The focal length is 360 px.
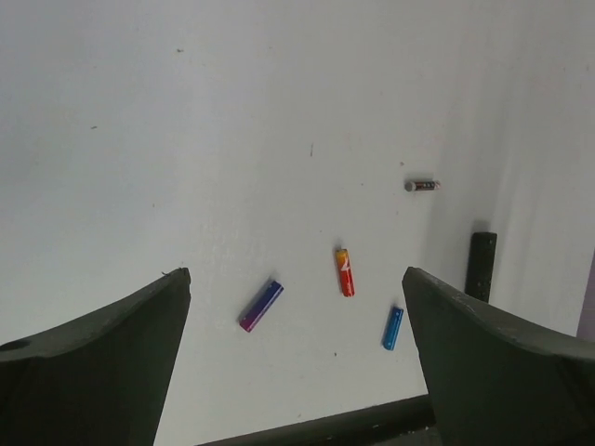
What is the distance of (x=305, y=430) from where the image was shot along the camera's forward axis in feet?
1.08

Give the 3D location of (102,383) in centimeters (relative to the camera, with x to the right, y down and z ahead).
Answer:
(-4.6, 3.6, 8.3)

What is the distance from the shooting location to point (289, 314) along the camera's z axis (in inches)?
11.77

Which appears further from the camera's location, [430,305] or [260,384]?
[260,384]

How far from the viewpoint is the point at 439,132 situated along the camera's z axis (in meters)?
0.37

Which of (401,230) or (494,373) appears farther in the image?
(401,230)

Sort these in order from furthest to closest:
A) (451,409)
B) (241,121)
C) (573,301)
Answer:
1. (573,301)
2. (241,121)
3. (451,409)

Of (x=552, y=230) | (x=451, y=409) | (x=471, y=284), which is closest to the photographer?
(x=451, y=409)

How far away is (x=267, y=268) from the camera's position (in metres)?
0.28

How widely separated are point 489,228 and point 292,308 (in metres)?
0.29

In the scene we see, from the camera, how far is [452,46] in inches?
14.39

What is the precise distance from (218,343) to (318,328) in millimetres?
91

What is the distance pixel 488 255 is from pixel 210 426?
1.142 feet

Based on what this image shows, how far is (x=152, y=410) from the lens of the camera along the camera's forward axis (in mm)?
113

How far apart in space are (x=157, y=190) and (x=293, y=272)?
12.3cm

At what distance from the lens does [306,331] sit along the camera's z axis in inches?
12.23

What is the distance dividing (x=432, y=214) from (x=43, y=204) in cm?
33.6

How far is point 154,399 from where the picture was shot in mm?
113

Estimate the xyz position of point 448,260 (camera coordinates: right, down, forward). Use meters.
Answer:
(0.166, 0.039, 0.408)

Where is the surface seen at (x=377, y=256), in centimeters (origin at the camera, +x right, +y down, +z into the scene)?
(7.3, 2.9, 34.7)

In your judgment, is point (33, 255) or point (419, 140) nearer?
point (33, 255)

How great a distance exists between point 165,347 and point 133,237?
0.405 ft

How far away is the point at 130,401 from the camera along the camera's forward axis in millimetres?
97
